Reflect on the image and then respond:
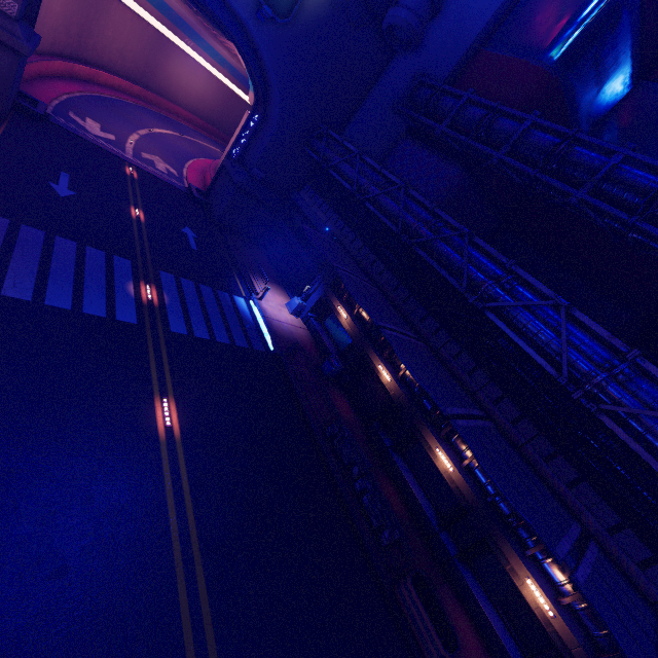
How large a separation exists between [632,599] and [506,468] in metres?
4.20

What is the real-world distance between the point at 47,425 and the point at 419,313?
15.0m

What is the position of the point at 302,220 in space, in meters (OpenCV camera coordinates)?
(-2.05, -8.46, 25.67)

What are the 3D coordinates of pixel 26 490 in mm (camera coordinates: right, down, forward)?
(-6654, 3559, 7230)

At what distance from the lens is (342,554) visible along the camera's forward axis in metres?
11.2

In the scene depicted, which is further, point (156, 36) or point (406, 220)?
point (156, 36)

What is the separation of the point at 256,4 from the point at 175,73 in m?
33.9

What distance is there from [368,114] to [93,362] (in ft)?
81.3

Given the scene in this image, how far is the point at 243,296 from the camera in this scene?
66.9 ft

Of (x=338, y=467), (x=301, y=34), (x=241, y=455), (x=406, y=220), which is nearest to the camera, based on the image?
(x=241, y=455)

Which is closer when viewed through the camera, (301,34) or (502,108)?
(502,108)

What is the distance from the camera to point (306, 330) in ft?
73.0

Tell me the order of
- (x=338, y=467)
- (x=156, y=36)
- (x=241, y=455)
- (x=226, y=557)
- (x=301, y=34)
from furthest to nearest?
(x=156, y=36)
(x=301, y=34)
(x=338, y=467)
(x=241, y=455)
(x=226, y=557)

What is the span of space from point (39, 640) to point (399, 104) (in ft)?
99.5

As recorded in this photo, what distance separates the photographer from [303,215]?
26.4m

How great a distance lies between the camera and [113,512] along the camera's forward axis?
26.1 feet

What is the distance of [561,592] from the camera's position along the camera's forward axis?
1140 cm

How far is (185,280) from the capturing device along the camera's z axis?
1759 cm

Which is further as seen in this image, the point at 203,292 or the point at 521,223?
the point at 521,223

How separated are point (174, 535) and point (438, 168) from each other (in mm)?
24065

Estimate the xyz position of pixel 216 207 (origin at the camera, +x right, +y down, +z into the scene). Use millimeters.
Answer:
(-9164, -9917, 26781)

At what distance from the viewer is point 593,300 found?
21234mm

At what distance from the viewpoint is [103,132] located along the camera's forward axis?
25.7 meters
